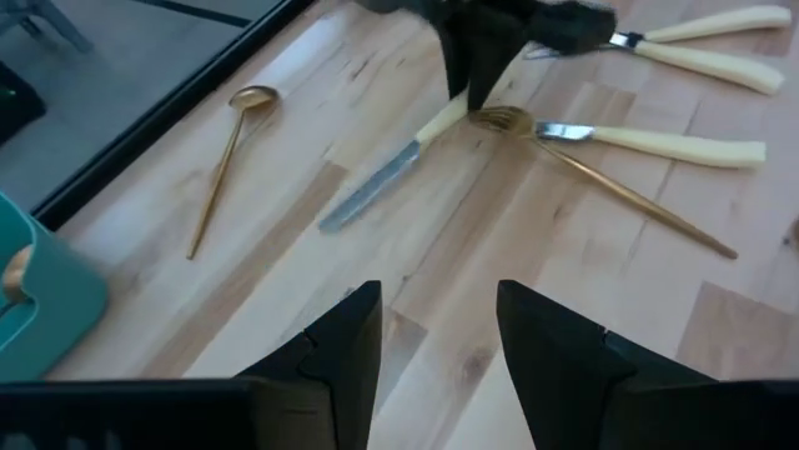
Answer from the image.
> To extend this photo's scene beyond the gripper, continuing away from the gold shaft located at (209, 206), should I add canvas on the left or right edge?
Right
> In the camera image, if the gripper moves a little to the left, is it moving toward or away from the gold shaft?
Toward
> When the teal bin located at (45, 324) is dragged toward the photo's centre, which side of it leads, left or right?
Right
